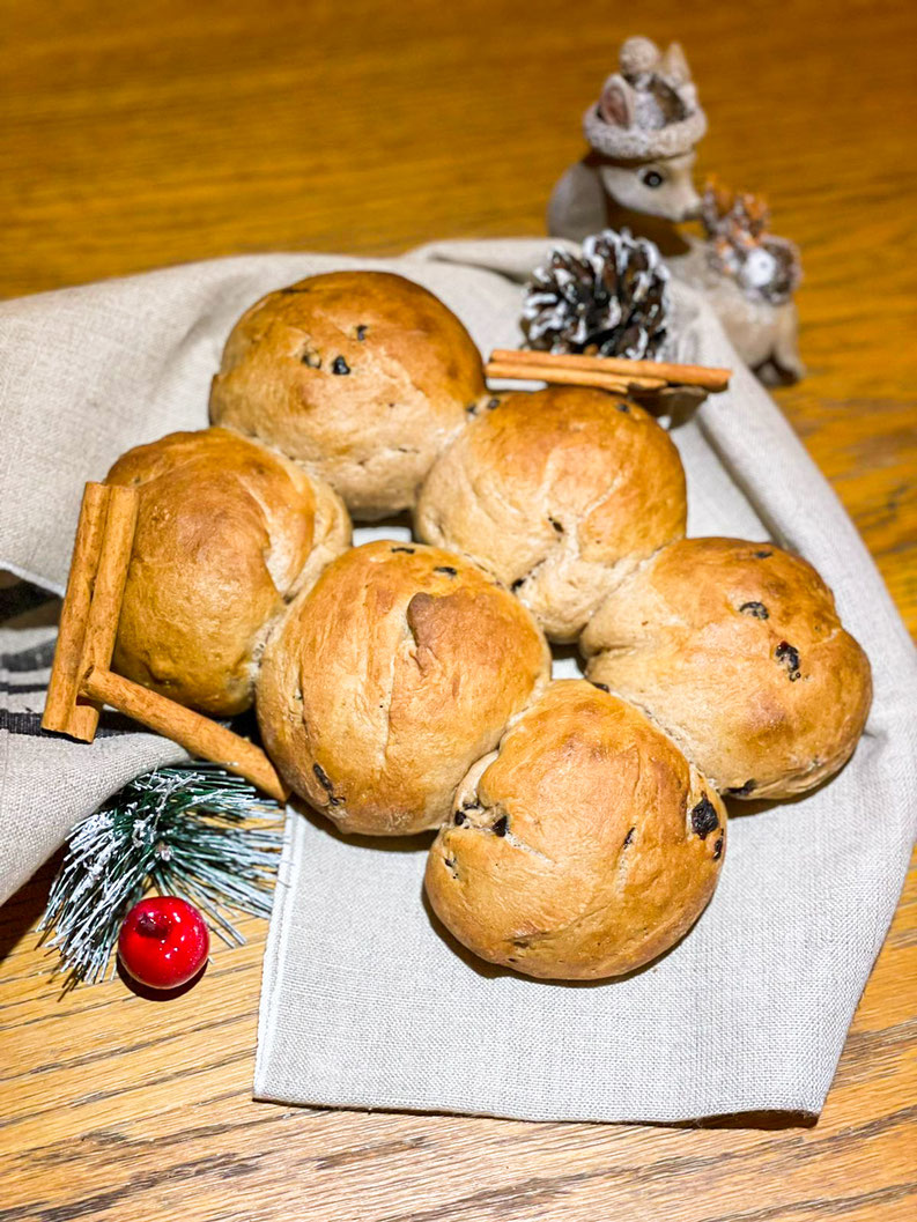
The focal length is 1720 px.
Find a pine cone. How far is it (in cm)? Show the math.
Position in the image: (599, 298)
Edge pixels: (523, 317), (667, 282)
Apparent span = √((667 - 523)² + (317 - 282)²) = 148 px
Real span ≈ 5.0 cm
Depth = focal length × real span / apparent span = 1720 × 5.0 / 148 = 58.1 cm
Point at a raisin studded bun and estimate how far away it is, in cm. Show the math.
Position in the image: (577, 841)
Edge pixels: (474, 953), (673, 743)
Apparent span = √((673 - 474)² + (953 - 743)²) = 289 px
Real span ≈ 7.9 cm
Depth = focal length × real span / apparent span = 1720 × 7.9 / 289 = 47.0 cm
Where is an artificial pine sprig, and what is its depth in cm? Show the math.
Position in the image: (167, 858)
Edge pixels: (39, 926), (272, 805)
Apparent span = √((272 - 39)² + (926 - 805)²) = 263 px
Real span ≈ 7.7 cm
Depth = focal length × real span / apparent span = 1720 × 7.7 / 263 = 50.4 cm
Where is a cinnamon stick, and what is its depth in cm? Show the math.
Position in the image: (106, 601)
Edge pixels: (80, 738), (126, 489)
Apparent span = √((126 - 80)² + (738 - 489)²) = 253 px
Real span ≈ 7.4 cm
Depth = focal length × real span / apparent span = 1720 × 7.4 / 253 = 50.3 cm
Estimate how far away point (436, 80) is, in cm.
75.4
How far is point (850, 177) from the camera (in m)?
0.720
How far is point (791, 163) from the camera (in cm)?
72.6
